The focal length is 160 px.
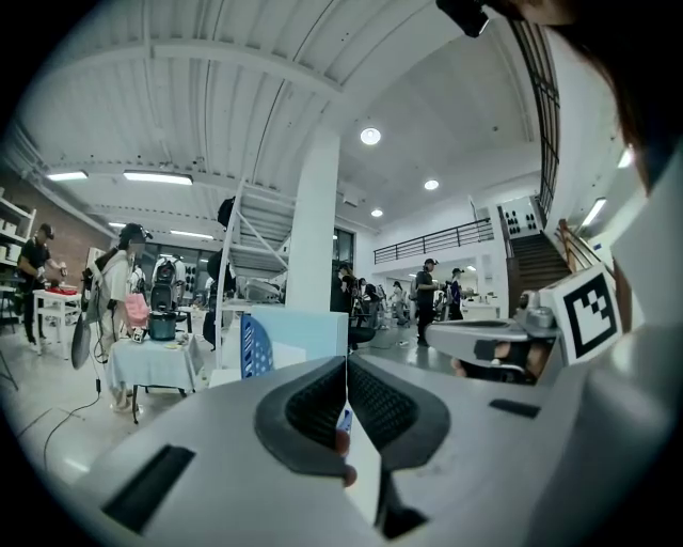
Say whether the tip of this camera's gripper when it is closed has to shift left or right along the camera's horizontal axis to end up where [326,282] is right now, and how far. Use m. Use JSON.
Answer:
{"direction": "left", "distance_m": 0.133}

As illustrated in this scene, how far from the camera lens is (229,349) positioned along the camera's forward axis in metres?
1.20

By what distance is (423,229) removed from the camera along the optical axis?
6770mm

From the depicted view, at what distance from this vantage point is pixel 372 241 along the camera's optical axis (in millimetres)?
8743

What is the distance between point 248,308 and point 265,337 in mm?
952

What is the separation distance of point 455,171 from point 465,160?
0.67 m

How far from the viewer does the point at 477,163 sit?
4.30 m

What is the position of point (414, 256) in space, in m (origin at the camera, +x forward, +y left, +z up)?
(6.660, -3.062, 0.829)

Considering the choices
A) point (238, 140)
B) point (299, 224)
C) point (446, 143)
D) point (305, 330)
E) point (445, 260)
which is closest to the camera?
point (305, 330)

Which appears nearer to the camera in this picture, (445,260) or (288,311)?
(288,311)

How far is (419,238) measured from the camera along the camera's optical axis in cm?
657.6

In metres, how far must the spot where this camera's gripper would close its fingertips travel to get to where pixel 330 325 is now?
0.15

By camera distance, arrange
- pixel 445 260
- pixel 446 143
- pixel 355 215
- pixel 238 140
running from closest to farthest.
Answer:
pixel 238 140 → pixel 446 143 → pixel 445 260 → pixel 355 215

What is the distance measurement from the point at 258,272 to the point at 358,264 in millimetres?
6252

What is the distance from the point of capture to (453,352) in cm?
12.5

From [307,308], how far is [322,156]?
1.25m

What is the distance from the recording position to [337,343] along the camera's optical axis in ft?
0.81

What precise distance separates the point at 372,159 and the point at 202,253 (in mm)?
6840

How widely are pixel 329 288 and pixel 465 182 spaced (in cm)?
761.3

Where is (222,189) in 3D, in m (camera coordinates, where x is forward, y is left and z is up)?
(2.038, 1.950, 1.386)

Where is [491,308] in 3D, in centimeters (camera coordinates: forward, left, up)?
(167.4, -194.8, -42.8)

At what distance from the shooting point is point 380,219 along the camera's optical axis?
841.0 centimetres

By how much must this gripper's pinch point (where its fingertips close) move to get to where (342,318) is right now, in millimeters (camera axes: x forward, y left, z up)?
(150, 12, -18)

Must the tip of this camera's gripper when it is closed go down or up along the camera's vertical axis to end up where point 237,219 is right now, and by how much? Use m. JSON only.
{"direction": "up", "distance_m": 0.627}

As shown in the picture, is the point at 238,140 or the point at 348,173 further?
the point at 348,173

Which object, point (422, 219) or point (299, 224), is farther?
point (422, 219)

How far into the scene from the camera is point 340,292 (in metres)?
2.30
